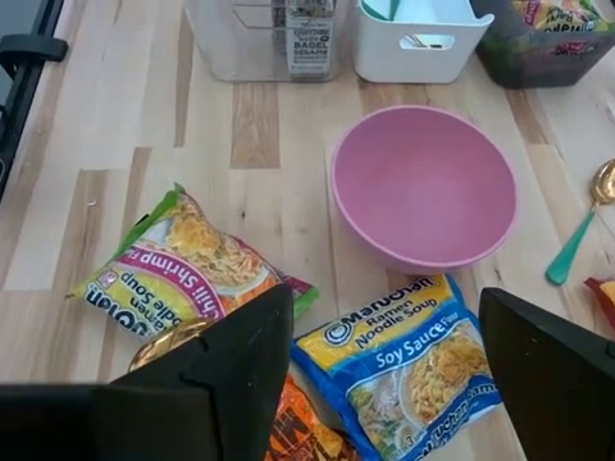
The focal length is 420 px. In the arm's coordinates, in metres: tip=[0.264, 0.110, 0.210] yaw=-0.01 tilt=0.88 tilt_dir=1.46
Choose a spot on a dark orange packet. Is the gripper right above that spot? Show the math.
Dark orange packet: pixel (305, 441)
Going straight down, the gripper lands at: (331, 406)
Error right in the picture ≈ -0.017 m
Error up in the picture ≈ -0.022 m
Picture right, in the arm's axes = (cos(yaw), sin(yaw)) = (cos(-0.01), sin(-0.01)) = (1.000, -0.010)
Picture up, in the arm's axes = (-sin(yaw), cos(yaw)) = (0.010, 1.000)
Move = error right * picture right + error up * picture up = -0.017 * (1.000, -0.010) + (-0.022) * (0.010, 1.000) = (-0.017, -0.022) m
Goal = tip + move = (0.264, 0.110) + (-0.017, -0.022) = (0.247, 0.088) m
Distance to move = sqrt((-0.017)^2 + (-0.022)^2) = 0.028 m
Lined up (within 0.02 m)? 0.028 >= 0.02, so no
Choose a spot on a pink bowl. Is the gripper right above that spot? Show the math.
Pink bowl: pixel (422, 173)
Going straight down, the gripper lands at: (331, 406)
Error right in the picture ≈ 0.079 m
Error up in the picture ≈ 0.202 m
Picture right, in the arm's axes = (cos(yaw), sin(yaw)) = (cos(-0.01), sin(-0.01)) = (1.000, -0.010)
Picture up, in the arm's axes = (-sin(yaw), cos(yaw)) = (0.010, 1.000)
Move = error right * picture right + error up * picture up = 0.079 * (1.000, -0.010) + 0.202 * (0.010, 1.000) = (0.081, 0.201) m
Goal = tip + move = (0.264, 0.110) + (0.081, 0.201) = (0.345, 0.311) m
Distance to move = sqrt(0.081^2 + 0.201^2) = 0.217 m
Lined up (within 0.02 m)? 0.217 >= 0.02, so no
